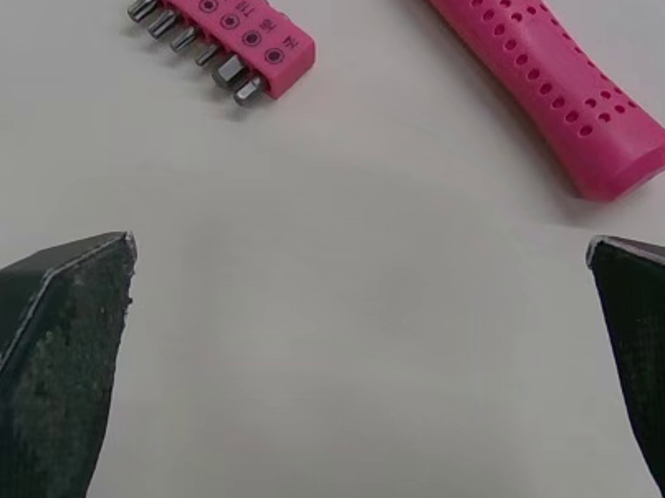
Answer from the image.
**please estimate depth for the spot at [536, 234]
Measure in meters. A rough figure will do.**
0.13 m

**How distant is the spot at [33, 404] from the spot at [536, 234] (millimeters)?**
102 mm

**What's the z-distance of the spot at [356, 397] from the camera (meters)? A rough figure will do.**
0.11 m

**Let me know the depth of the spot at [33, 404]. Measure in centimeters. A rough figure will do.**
6 cm

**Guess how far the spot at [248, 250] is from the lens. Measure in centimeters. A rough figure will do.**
13 cm

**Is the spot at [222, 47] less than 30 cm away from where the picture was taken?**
Yes

